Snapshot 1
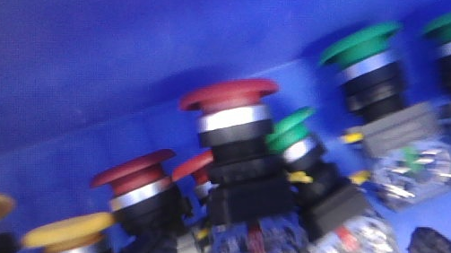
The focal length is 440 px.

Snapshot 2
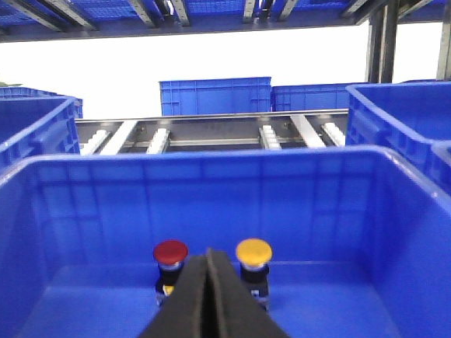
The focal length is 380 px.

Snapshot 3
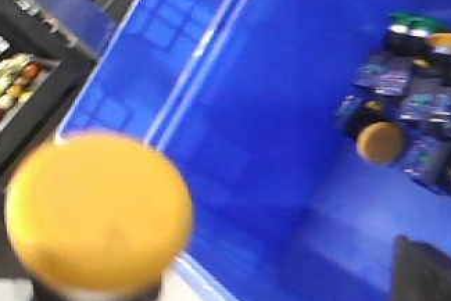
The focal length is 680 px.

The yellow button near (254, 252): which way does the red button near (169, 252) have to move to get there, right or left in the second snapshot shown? Right.
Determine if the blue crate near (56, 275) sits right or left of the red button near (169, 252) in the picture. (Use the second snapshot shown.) Left.
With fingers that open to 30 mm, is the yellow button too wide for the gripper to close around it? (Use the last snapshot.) Yes.
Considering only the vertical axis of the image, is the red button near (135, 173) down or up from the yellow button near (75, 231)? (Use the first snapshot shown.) Up.
